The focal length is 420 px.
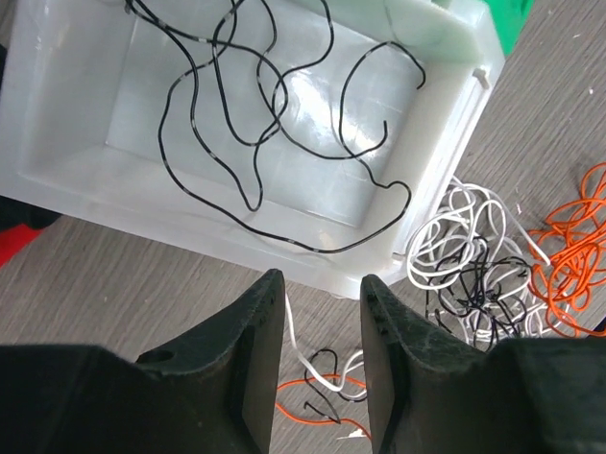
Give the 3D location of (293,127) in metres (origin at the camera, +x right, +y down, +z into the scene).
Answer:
(-0.005, -0.053, 0.223)

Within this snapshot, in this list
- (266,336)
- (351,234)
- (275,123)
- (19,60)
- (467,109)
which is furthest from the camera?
(351,234)

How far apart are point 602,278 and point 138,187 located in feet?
0.92

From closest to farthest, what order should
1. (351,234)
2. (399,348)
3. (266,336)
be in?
(399,348)
(266,336)
(351,234)

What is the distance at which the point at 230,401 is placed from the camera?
0.220 ft

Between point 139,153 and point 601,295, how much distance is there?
31.1cm

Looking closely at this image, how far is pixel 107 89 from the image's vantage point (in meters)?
0.20

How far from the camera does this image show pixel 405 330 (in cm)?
8.8

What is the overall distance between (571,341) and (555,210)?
256 mm

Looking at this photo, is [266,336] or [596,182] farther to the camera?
[596,182]

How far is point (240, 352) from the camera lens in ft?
0.26

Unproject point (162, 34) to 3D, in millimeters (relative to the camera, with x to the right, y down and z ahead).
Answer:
(-66, -91, 200)

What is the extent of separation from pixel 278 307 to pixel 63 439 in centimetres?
9.6

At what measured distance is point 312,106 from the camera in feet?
0.72

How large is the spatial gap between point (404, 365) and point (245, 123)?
6.91 inches

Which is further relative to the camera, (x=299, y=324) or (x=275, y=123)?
(x=299, y=324)

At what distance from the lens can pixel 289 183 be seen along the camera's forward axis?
23.3 cm

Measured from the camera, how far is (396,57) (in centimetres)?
21.7

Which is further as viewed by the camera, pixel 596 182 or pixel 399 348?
pixel 596 182

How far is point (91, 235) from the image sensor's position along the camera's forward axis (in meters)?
0.23

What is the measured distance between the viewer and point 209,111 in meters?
0.21

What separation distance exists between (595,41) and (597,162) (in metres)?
0.07

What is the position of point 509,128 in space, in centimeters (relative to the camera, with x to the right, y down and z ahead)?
(12.0, -5.8, 23.4)
